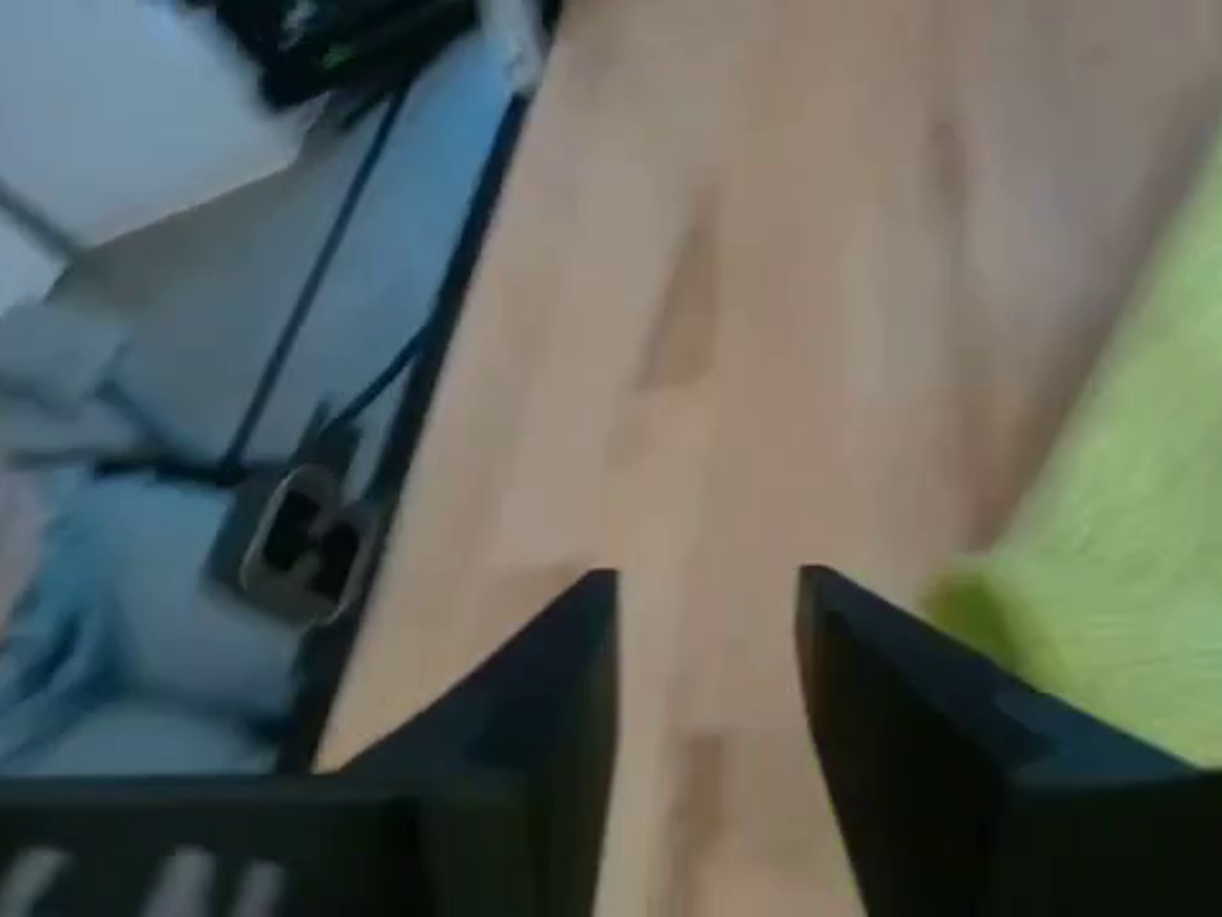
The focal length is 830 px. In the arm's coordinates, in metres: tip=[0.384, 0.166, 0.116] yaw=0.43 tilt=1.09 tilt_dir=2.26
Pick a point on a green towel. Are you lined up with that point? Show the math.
Green towel: pixel (1202, 589)
Where the gripper would land if lowered vertically: (911, 827)
Offset right in the image ≈ 0.077 m
Offset up in the image ≈ 0.044 m
Image right, in the arm's axes = (cos(yaw), sin(yaw)) = (cos(0.43), sin(0.43)) = (0.909, 0.417)
Image up, in the arm's axes = (-sin(yaw), cos(yaw)) = (-0.417, 0.909)
Move = offset right × image right + offset up × image up = 0.077 × (0.909, 0.417) + 0.044 × (-0.417, 0.909) = (0.052, 0.072) m
Target = tip + move = (0.384, 0.166) + (0.052, 0.072) = (0.436, 0.238) m
Distance to move = √(0.052² + 0.072²) = 0.089 m
Lined up (within 0.02 m)? 0.089 ≥ 0.02, so no
